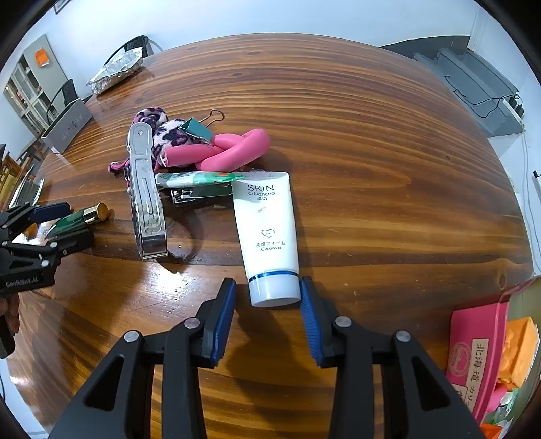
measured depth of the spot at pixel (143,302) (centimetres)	12.9
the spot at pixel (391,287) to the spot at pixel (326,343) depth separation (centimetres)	5.5
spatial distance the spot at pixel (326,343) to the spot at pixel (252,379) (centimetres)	7.2
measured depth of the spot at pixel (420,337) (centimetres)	10.5
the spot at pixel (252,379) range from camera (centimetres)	10.6
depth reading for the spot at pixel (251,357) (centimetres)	11.3
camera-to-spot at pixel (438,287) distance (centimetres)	11.8
